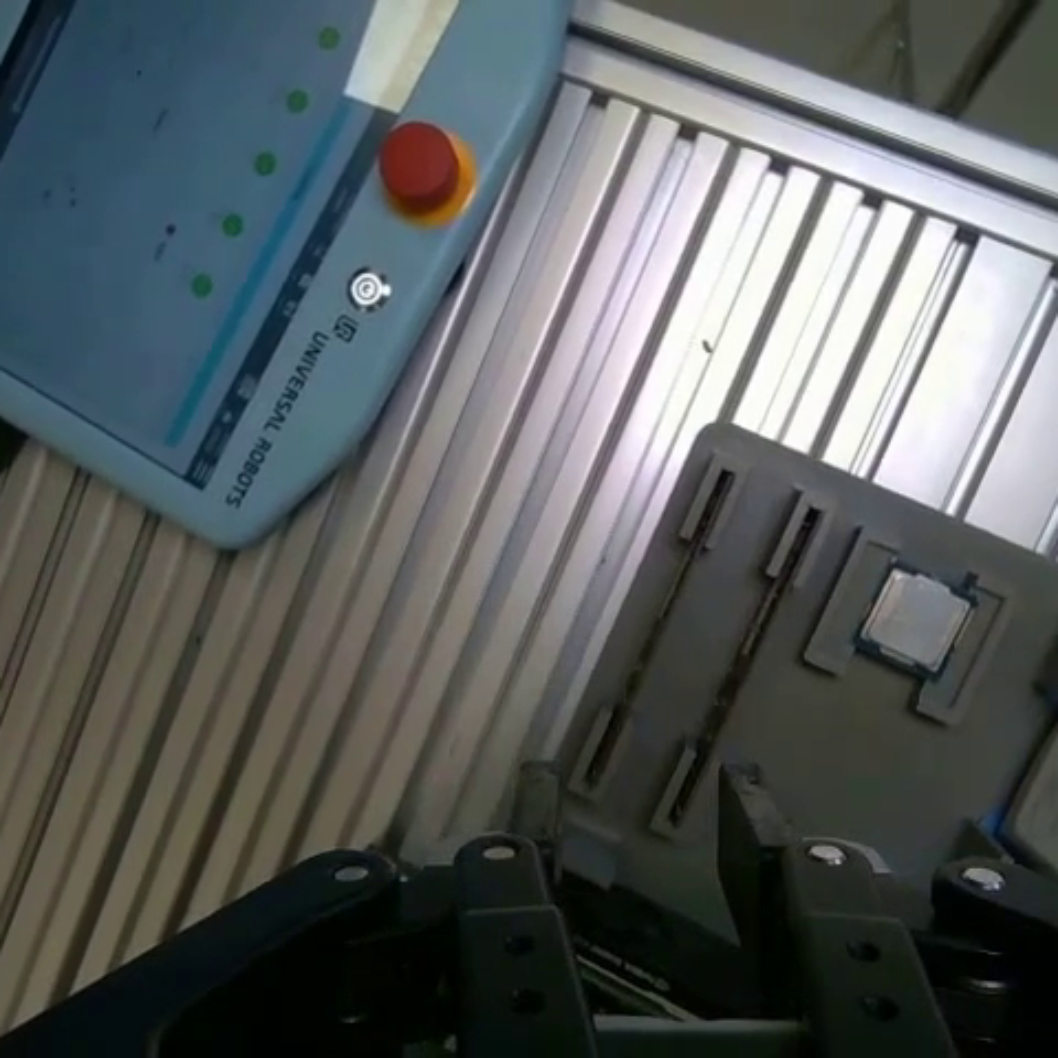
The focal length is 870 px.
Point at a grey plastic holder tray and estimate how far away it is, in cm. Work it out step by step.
Pixel: (743, 655)
Edges: (614, 631), (1009, 800)
Size in pixels = √((1009 - 614)² + (800 - 631)²) = 430 px
Actual size ≈ 16.9 cm
Distance = focal length × actual size / size in pixels = 870 × 16.9 / 430 = 34.2 cm
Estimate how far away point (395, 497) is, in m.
0.373
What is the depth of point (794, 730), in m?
0.350
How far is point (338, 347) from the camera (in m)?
0.339
